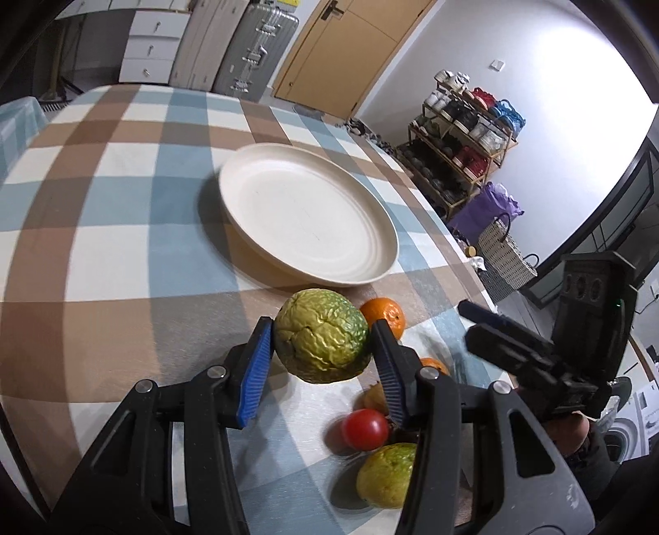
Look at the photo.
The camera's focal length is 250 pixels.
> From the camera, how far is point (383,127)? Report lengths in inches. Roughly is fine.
About 90 inches.
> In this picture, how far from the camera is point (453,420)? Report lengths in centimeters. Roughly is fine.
About 5 centimeters.
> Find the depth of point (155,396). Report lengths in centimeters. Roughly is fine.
About 6 centimeters.
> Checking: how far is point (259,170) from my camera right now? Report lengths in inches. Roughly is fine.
About 10 inches.
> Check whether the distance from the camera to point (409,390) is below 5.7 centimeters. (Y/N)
N.
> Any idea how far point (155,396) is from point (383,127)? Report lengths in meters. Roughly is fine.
About 2.71 meters.
